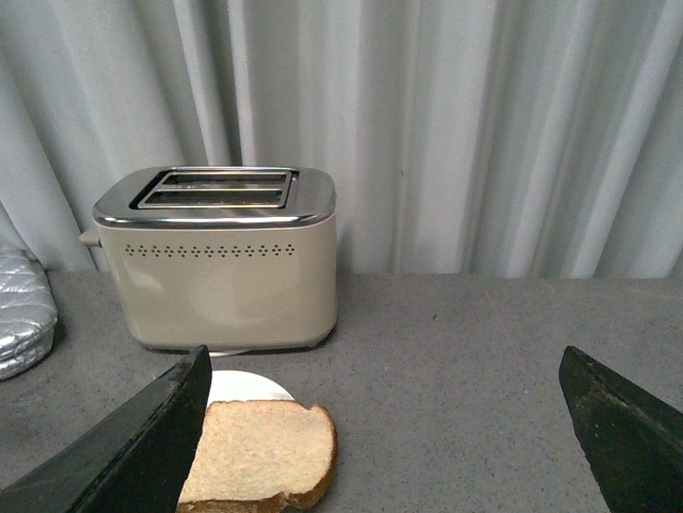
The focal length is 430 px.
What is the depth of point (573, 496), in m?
0.36
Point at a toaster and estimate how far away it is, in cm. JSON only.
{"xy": [221, 253], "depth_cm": 42.5}
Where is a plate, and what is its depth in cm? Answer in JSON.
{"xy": [231, 385], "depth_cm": 45.0}
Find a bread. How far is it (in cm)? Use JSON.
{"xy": [267, 453], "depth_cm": 36.5}
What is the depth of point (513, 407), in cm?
44.2
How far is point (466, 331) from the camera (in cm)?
55.3
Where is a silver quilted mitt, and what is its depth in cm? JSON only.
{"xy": [27, 305], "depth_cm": 52.2}
